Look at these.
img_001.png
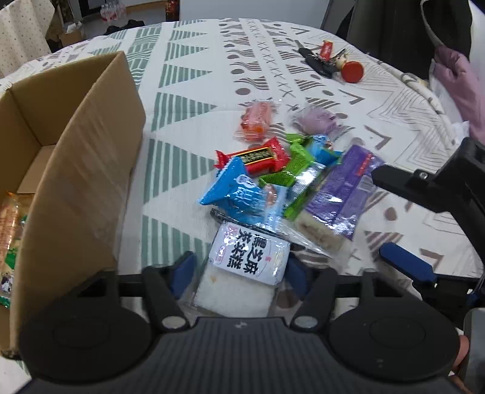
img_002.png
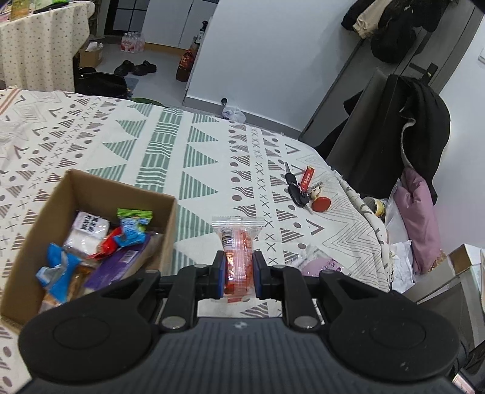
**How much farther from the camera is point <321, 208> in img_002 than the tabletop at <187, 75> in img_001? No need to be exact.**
20 centimetres.

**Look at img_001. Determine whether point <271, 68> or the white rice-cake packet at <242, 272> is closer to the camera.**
The white rice-cake packet at <242, 272>.

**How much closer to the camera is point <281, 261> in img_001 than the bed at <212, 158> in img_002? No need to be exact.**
33 centimetres.

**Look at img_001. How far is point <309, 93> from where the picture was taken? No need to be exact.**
26 centimetres.

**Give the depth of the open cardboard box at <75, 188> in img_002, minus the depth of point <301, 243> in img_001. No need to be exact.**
8 centimetres.

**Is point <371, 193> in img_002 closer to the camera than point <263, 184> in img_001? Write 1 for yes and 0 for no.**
0

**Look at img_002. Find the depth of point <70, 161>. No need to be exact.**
33 centimetres.

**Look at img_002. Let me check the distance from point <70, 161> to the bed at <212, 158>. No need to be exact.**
29 centimetres.

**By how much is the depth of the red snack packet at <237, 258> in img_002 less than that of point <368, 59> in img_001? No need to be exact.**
16 centimetres.

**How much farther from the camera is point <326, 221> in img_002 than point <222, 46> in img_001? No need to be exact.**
15 centimetres.

